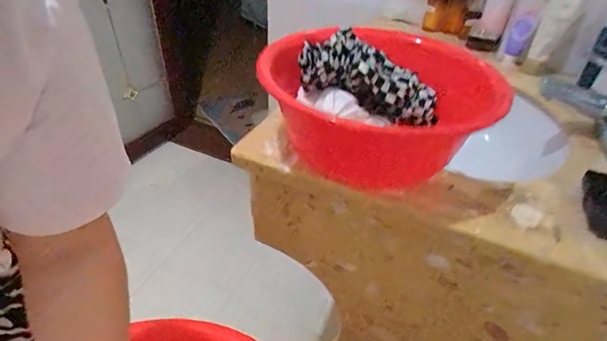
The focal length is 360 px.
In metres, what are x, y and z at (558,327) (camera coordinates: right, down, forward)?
(0.330, 0.203, 0.465)

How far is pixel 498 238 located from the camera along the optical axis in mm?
419

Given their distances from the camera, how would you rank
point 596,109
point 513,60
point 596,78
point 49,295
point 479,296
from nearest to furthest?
point 49,295 → point 479,296 → point 596,109 → point 596,78 → point 513,60

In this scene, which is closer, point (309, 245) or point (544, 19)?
point (309, 245)

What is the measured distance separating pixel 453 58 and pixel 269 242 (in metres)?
0.435

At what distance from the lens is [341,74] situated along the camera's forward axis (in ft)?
1.686

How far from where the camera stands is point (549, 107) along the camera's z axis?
24.97 inches

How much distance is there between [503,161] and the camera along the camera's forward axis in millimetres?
745

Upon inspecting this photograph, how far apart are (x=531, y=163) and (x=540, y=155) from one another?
0.030 metres

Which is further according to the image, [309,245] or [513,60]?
[513,60]

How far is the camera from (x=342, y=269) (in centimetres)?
60.2

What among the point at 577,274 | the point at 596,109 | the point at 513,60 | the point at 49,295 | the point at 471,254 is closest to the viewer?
the point at 49,295

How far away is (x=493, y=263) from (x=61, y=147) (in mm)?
459

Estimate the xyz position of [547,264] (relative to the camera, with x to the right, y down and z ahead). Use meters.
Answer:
(0.270, 0.104, 0.398)

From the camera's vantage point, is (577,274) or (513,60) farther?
(513,60)

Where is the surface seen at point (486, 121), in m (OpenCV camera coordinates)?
(0.363, -0.097, 0.713)

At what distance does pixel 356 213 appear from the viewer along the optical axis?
1.637ft

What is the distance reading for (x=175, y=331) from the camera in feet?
1.772

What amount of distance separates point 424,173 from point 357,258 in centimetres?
22.2

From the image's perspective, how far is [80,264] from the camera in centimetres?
35.1

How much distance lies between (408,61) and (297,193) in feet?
1.067

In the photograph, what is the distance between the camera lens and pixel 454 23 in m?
0.919

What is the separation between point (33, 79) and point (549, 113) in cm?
73.7
